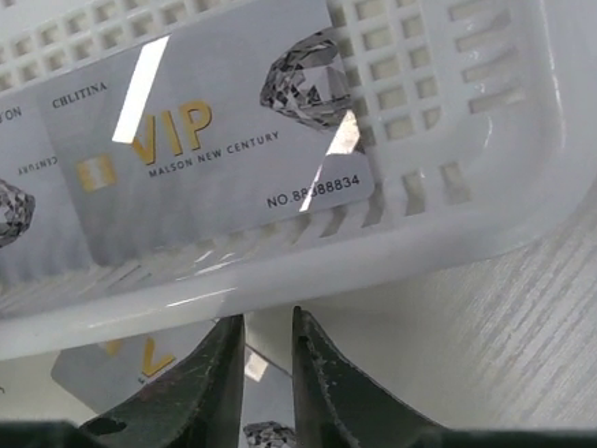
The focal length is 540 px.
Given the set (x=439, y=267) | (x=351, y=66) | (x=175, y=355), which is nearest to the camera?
(x=439, y=267)

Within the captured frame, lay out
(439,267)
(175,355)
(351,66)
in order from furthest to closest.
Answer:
(175,355)
(351,66)
(439,267)

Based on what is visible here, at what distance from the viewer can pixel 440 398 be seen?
144 millimetres

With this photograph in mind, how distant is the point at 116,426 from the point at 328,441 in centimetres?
2.9

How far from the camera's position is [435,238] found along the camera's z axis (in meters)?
0.109

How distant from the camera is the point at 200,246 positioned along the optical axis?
14.7 cm

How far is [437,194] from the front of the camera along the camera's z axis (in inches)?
5.18

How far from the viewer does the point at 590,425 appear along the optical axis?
0.449ft

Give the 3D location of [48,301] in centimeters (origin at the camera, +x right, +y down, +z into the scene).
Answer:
(-7.2, 2.2, 15.0)

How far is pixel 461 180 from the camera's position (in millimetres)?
130

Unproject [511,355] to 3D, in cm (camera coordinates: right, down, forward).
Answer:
(5.5, 3.4, 13.8)

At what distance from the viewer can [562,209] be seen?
10.5 cm

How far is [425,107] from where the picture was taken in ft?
0.425

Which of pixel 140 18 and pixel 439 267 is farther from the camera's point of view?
pixel 140 18

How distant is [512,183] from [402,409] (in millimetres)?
62

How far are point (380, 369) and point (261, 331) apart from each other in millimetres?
35

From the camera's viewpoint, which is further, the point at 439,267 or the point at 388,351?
the point at 388,351

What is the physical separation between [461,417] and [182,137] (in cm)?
10.7

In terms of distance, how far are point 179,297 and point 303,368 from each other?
30 millimetres

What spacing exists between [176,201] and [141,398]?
71 millimetres

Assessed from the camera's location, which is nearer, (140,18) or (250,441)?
(140,18)

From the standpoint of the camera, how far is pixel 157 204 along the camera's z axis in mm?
148

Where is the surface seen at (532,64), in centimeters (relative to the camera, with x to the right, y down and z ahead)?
(4.7, -3.2, 10.9)
